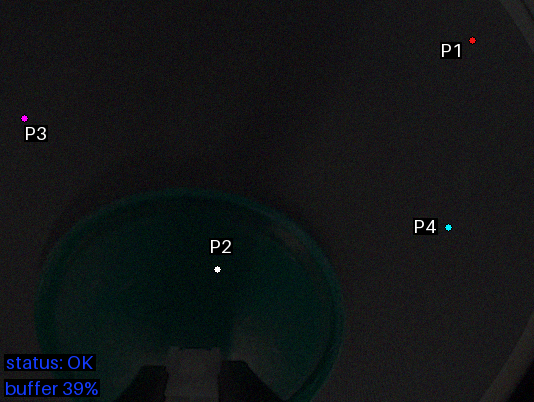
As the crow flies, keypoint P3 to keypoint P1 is 15.6 centimeters.
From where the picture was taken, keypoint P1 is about 10.7 centimeters away.
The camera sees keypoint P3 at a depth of 8.5 centimeters.
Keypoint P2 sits 9.5 centimeters from the camera.
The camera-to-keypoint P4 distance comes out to 10.9 centimeters.
